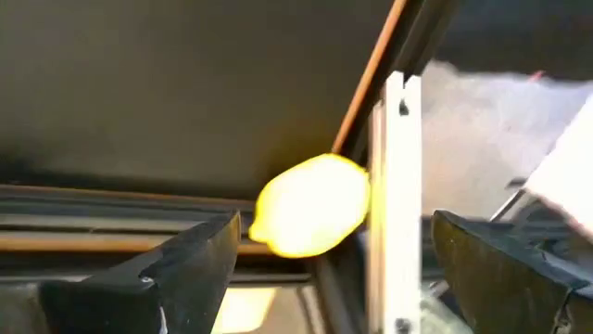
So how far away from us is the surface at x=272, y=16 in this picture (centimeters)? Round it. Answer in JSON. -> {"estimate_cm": 13}
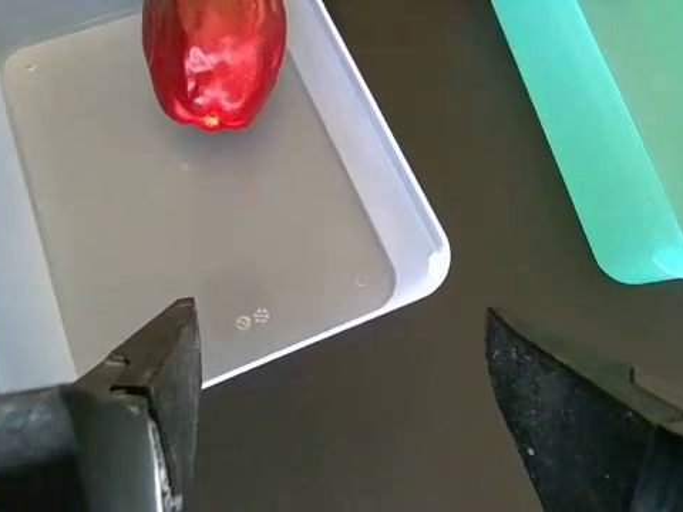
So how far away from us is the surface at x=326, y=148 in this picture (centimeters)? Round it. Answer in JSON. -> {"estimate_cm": 28}
